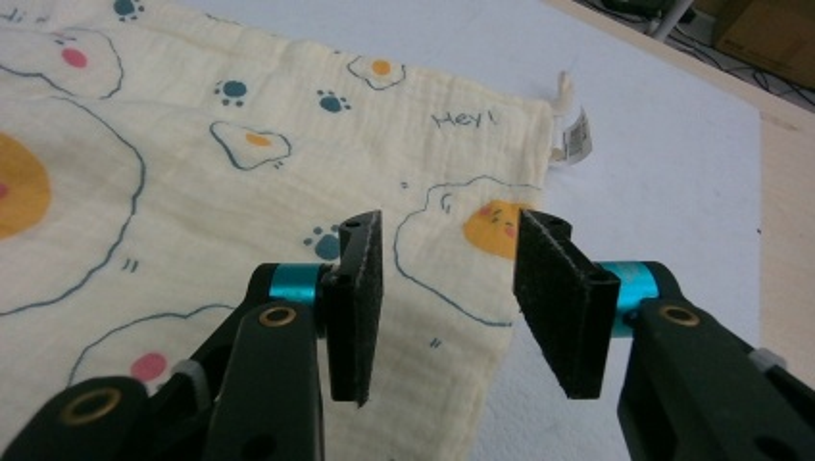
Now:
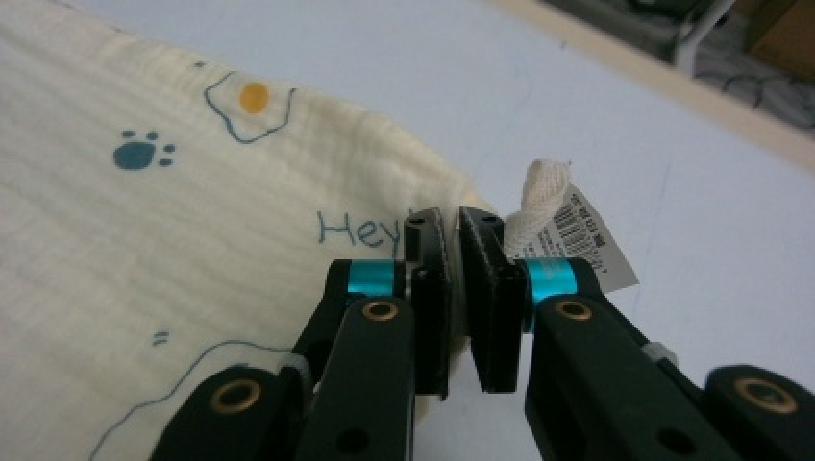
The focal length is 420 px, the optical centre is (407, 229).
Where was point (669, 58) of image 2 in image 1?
hidden
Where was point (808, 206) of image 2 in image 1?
[675, 85]
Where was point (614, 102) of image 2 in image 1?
[541, 20]
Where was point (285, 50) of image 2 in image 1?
out of view
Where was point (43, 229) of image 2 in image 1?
[173, 60]
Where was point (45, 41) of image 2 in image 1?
out of view
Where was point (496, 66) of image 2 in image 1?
out of view
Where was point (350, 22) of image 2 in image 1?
out of view
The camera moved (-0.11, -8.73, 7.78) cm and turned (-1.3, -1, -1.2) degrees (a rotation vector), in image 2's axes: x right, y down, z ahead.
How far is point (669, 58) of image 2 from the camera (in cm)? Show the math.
In image 1: hidden, so can't triangulate
Depth ~ 150.8 cm
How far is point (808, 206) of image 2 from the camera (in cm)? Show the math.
In image 1: (675, 85)
Lens distortion: small
Without the rotation = (675, 85) rotated by (1.3, 1, 1.2) degrees = (691, 78)
Shift in y = 78 - 206 = -128 px
Pixels from centre = 78 - 229 = -151 px
Depth = (focal length * move down - pixels from centre * move ahead) / shift = (420 * (-8.73) - (-151) * 7.78) / (-128) = (-3666.6 - (-1174.78)) / (-128) = -2491.82 / (-128) = 19.5 cm
